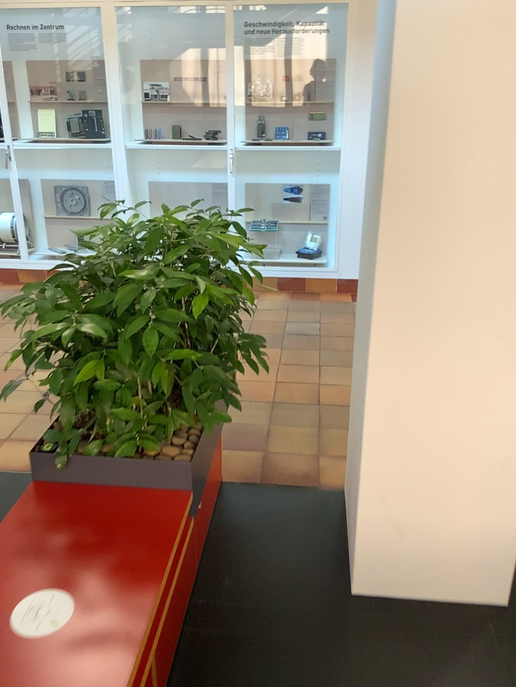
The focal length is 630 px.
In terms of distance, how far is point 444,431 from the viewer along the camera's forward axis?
1828 millimetres

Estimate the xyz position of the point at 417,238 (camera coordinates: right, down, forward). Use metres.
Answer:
(0.41, -0.27, 1.62)

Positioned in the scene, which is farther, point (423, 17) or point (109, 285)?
point (109, 285)

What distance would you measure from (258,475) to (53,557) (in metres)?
1.25

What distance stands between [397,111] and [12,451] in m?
2.26

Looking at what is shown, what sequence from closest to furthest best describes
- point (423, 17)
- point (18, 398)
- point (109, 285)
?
point (423, 17)
point (109, 285)
point (18, 398)

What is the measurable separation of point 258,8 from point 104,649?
4357 millimetres

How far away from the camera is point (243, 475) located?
273 centimetres

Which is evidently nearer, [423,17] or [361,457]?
[423,17]

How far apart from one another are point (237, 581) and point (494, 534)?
0.85m

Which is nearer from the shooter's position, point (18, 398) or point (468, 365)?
point (468, 365)

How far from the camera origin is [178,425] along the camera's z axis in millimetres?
1985

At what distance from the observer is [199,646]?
1.90m

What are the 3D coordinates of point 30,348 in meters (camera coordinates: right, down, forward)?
(-0.68, 0.01, 1.88)

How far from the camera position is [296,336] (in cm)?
421

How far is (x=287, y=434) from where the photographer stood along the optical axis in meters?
3.04

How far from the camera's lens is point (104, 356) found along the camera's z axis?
1819 millimetres

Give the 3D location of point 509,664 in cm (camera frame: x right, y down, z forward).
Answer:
(74, 94, 187)

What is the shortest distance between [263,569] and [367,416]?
757mm

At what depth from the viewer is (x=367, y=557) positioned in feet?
6.65

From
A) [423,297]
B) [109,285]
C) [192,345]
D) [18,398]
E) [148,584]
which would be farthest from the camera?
[18,398]

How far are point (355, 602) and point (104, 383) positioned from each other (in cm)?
109

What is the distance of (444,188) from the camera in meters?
1.56
